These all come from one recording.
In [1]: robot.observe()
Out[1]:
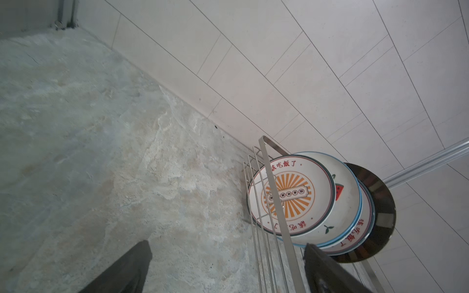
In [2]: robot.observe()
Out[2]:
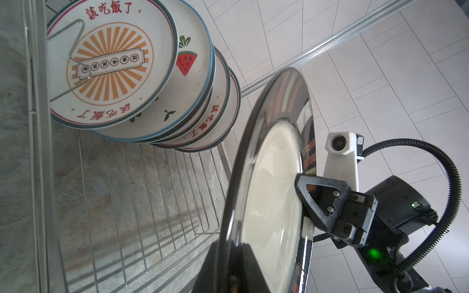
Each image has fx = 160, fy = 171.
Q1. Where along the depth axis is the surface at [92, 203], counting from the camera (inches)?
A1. roughly 8.5 inches

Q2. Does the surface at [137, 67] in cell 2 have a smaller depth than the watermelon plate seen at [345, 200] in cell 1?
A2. yes

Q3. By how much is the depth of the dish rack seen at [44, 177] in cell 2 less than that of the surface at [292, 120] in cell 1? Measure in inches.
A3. 18.4 inches

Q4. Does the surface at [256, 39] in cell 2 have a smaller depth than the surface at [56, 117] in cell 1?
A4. no

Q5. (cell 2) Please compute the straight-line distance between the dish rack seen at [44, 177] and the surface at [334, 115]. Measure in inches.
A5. roughly 32.4 inches

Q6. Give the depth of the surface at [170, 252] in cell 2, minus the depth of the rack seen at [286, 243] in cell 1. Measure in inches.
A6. 2.5 inches

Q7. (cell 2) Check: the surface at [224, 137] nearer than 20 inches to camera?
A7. yes

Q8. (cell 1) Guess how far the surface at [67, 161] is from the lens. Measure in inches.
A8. roughly 8.1 inches

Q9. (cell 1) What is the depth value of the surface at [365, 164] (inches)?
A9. roughly 27.4 inches

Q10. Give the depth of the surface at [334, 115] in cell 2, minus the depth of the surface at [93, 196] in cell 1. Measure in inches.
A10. 18.7 inches

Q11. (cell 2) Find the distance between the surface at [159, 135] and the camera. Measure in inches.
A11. roughly 8.6 inches

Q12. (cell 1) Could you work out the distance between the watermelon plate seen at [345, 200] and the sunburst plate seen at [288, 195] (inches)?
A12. roughly 3.9 inches

